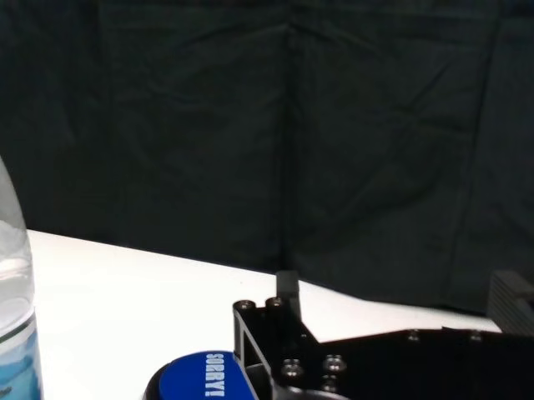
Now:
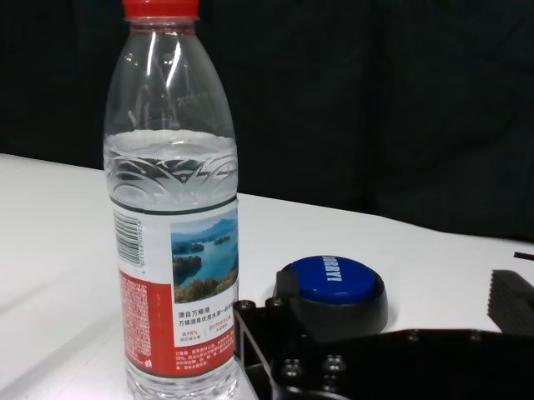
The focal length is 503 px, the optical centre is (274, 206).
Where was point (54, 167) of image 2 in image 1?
out of view
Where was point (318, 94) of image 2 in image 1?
[225, 142]
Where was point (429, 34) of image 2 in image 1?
[344, 81]
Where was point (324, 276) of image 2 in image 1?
[203, 389]
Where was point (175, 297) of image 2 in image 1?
out of view
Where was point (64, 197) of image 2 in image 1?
out of view
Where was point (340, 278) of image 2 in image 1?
[222, 392]
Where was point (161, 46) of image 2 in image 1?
out of view
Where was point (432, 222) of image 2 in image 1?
[352, 288]
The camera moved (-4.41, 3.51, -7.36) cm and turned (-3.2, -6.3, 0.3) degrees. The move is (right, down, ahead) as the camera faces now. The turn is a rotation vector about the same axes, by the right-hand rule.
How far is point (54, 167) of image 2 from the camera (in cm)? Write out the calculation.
Same point in image 1: out of view, so can't triangulate
Depth by eye ≈ 76.4 cm
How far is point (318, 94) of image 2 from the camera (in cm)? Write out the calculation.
Same point in image 1: (225, 142)
Lens distortion: small
With the camera's turn undone = (225, 142) rotated by (3.2, 6.3, -0.3) degrees = (280, 114)
Disparity in x = 280 - 318 = -38 px
Pixels from centre = 280 - 274 = 6 px
Depth = (focal length × move right - pixels from centre × move ahead) / disparity = (503 × (-4.41) - 6 × (-7.36)) / (-38) = (-2218.23 - (-44.16)) / (-38) = -2174.07 / (-38) = 57.2 cm
